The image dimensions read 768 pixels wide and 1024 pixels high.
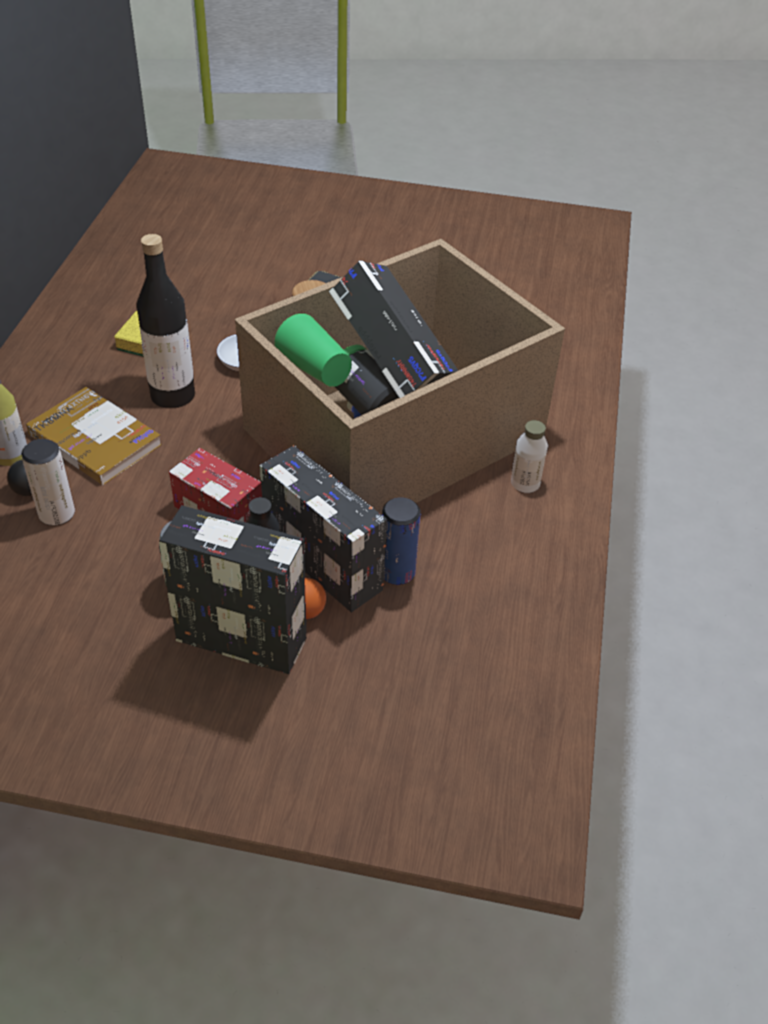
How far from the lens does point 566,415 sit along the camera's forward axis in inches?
72.06

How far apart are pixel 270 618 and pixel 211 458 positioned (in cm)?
35.2

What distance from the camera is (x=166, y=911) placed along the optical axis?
1.957 meters

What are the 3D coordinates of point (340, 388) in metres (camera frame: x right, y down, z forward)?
(-0.066, -0.188, 1.633)

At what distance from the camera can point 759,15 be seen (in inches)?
176.26

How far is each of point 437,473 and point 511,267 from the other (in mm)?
662

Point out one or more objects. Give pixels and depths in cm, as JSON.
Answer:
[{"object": "box", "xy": [213, 486], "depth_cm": 157.7}, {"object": "bottle", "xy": [529, 458], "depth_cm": 164.6}]

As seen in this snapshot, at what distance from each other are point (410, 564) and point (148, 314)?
575 mm

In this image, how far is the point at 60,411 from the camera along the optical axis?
1760 millimetres

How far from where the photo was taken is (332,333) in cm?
175.4

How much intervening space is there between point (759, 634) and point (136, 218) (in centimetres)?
164.1

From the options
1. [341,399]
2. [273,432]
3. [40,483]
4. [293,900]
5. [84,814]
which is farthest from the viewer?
[293,900]

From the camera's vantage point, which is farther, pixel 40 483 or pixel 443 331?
pixel 443 331

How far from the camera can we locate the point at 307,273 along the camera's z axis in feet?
6.882

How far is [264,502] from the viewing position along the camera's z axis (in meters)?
1.476

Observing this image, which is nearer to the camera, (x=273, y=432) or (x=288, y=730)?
(x=288, y=730)

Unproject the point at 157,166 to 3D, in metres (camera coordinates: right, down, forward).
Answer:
(-0.498, -0.759, 2.364)

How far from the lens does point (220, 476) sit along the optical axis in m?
1.592
